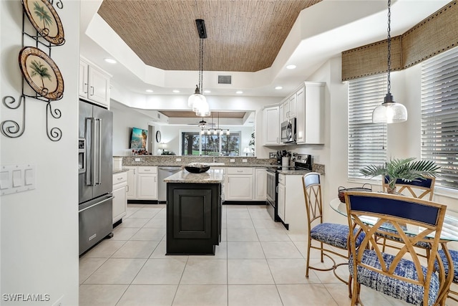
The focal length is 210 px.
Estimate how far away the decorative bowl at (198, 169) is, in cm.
302.7
